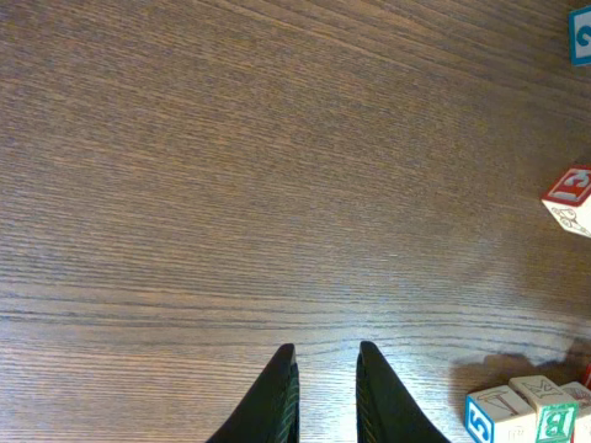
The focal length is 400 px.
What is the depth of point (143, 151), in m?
0.187
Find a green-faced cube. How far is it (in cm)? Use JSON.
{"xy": [555, 406], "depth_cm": 25.1}
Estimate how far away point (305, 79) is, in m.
0.199
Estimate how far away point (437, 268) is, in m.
0.242
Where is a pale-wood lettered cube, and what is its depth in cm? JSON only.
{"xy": [589, 202], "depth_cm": 22.4}
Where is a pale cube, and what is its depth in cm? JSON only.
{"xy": [500, 416], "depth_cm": 24.8}
